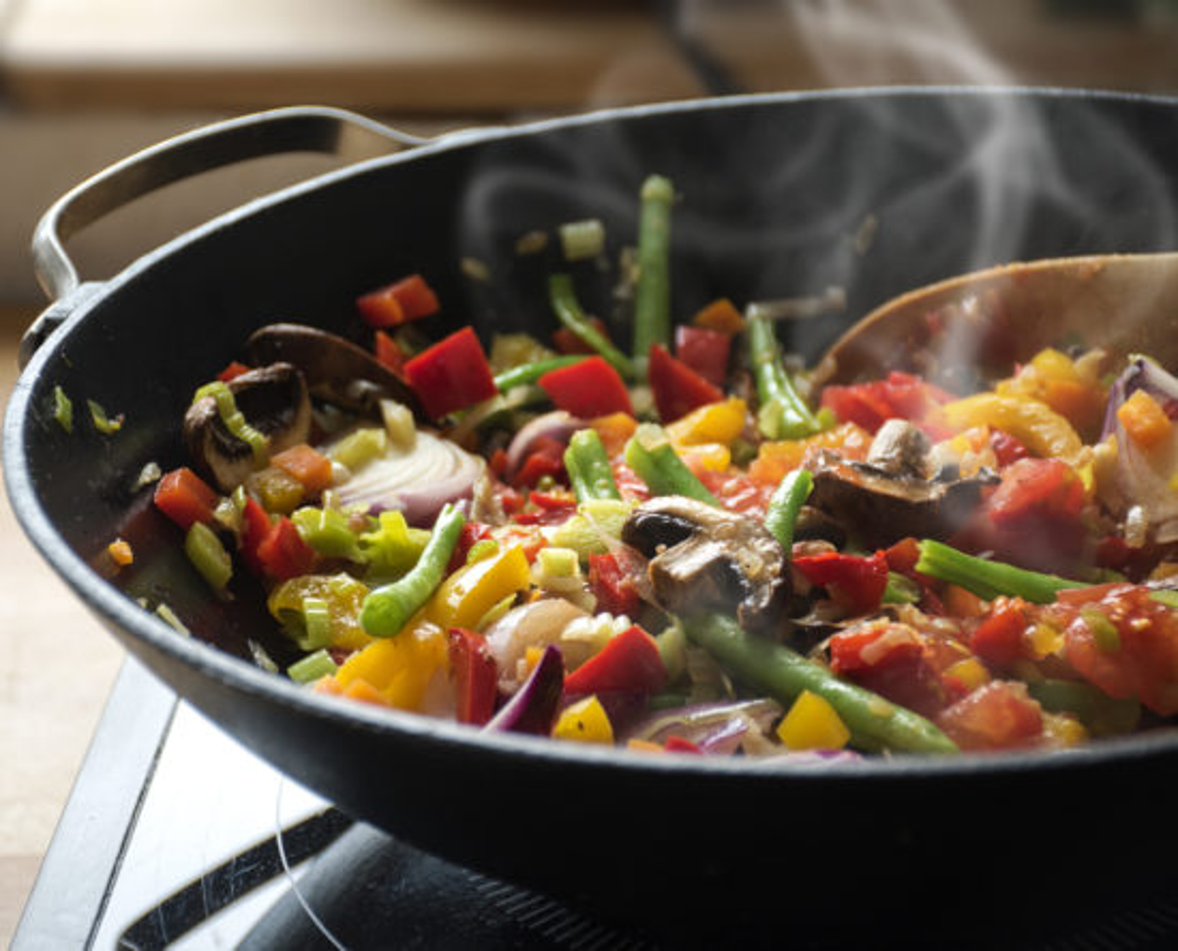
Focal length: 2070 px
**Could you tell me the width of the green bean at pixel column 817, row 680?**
1.1 cm

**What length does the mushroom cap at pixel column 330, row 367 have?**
4.8 cm

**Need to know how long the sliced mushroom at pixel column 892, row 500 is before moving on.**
3.9 cm

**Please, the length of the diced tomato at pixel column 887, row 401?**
3.5 cm

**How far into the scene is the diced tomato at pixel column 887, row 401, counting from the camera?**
55.8 cm

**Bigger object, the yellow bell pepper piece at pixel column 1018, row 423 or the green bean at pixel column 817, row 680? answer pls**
the green bean

